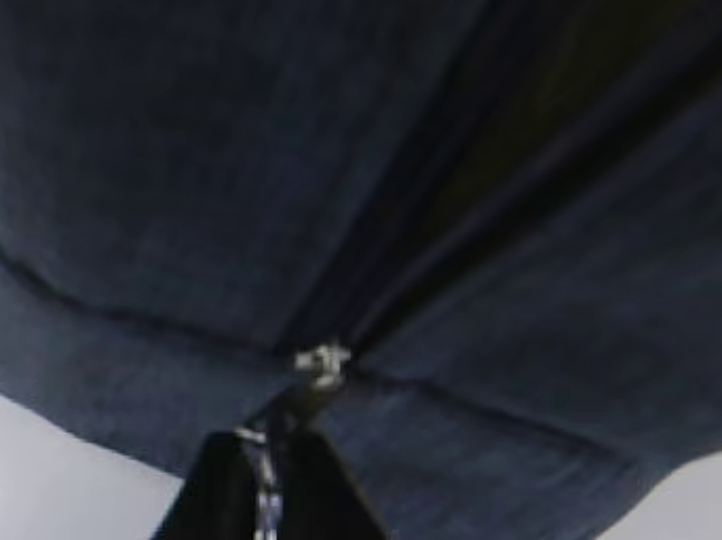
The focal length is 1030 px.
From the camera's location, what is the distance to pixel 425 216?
104 millimetres

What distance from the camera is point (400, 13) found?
0.264 feet

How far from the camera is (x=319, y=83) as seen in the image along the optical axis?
0.09m

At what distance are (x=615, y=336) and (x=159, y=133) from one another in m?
0.05

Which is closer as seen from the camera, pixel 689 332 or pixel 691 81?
pixel 691 81

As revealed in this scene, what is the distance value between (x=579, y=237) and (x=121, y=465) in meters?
0.15

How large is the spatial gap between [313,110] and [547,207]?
22 millimetres

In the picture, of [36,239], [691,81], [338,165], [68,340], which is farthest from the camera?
[68,340]

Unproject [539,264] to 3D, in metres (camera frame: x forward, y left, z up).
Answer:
(0.099, -0.017, 0.000)

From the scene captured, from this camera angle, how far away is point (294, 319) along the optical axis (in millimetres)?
126

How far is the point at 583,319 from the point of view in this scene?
0.11m

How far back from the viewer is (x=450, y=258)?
0.11m

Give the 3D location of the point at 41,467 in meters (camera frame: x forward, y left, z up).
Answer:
(0.211, 0.067, -0.041)

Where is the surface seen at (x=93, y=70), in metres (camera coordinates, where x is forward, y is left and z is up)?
(0.090, 0.024, 0.018)

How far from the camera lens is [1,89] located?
95 mm

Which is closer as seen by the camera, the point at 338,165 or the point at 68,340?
the point at 338,165

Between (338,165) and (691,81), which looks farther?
(338,165)

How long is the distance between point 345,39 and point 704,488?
18.2cm

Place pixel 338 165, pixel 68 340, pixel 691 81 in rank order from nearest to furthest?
pixel 691 81 → pixel 338 165 → pixel 68 340

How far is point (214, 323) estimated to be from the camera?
0.13 m

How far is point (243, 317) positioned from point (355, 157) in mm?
37

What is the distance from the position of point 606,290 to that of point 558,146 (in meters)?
0.02

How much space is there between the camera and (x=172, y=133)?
9.7cm
